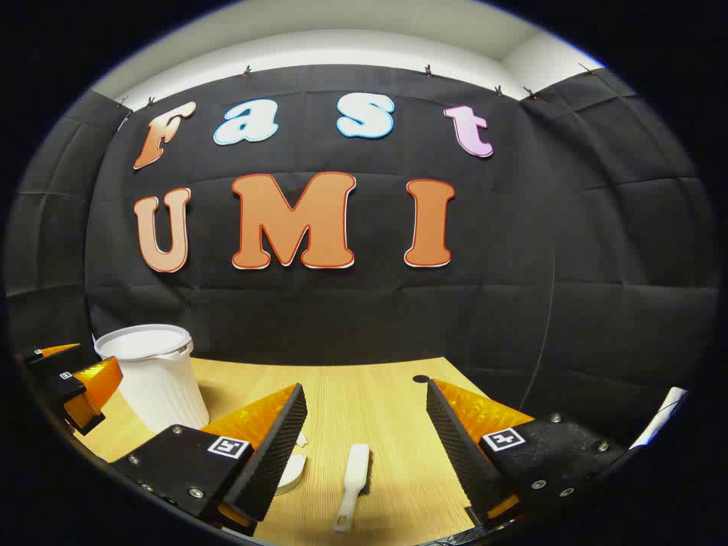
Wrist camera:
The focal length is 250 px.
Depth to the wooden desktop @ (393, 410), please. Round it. 49 centimetres
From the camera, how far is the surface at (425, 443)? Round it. 36 centimetres
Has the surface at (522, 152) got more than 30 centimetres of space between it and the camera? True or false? True
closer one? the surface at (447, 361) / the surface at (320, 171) The surface at (320, 171)
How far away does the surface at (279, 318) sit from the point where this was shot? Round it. 66 centimetres
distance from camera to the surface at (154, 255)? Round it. 55 centimetres
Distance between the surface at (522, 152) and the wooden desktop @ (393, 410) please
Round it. 115 centimetres
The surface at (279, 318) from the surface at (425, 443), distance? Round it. 53 centimetres
